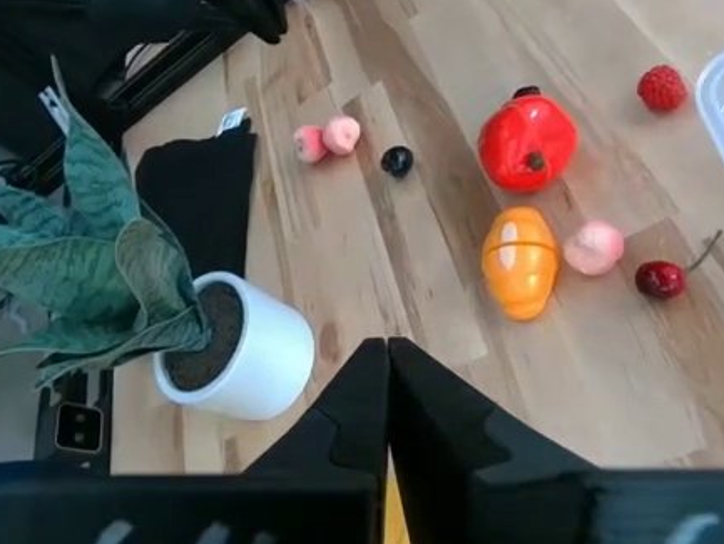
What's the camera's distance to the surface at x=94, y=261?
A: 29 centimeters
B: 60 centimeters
A
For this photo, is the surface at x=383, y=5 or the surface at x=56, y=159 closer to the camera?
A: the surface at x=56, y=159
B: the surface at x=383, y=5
B
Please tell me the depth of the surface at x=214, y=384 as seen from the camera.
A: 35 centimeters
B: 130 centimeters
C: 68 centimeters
A
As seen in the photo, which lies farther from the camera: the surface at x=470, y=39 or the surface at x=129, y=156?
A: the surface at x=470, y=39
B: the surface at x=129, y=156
B
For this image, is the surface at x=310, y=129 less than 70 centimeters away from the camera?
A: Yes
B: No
A
